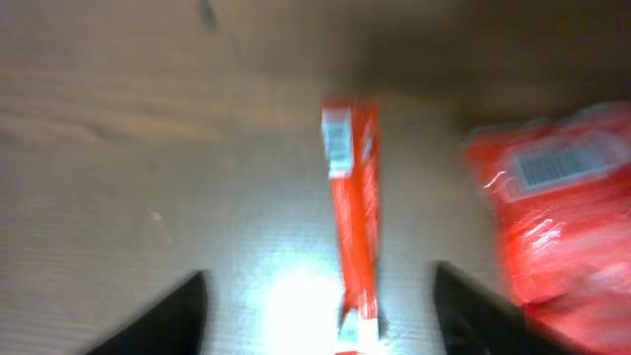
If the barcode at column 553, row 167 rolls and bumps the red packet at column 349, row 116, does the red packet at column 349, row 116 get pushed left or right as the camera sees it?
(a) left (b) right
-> (a)
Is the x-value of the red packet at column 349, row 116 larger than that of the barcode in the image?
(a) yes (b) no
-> (b)
